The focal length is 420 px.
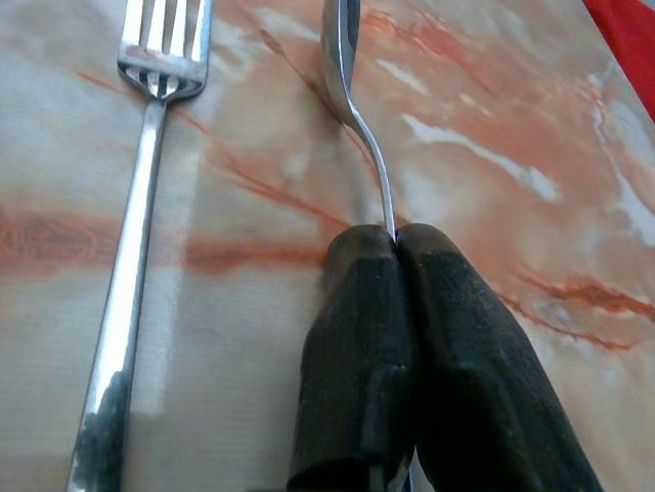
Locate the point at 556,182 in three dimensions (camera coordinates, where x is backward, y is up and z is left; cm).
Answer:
(-16.6, 2.4, -9.2)

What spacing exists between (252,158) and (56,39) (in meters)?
0.054

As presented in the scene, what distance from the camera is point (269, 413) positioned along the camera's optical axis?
0.268 ft

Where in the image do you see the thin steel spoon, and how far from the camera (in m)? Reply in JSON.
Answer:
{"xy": [342, 82], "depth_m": 0.130}

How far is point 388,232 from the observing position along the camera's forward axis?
0.112 m

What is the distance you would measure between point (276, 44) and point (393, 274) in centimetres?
9.2

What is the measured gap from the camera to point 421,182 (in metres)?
0.131

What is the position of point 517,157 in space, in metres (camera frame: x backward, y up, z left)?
(-0.163, 0.034, -0.075)

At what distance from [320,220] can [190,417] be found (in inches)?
2.16

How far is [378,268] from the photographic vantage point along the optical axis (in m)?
0.083

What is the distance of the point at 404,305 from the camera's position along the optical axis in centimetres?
7.1

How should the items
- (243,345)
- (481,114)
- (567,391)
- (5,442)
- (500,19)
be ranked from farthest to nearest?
(500,19), (481,114), (567,391), (243,345), (5,442)

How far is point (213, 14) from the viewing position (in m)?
0.126

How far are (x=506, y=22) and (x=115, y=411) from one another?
0.831ft

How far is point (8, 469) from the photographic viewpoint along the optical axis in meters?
0.063

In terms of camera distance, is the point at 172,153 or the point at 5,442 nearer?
the point at 5,442

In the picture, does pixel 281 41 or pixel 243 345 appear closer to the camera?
pixel 243 345

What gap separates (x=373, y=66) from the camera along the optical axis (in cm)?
15.0
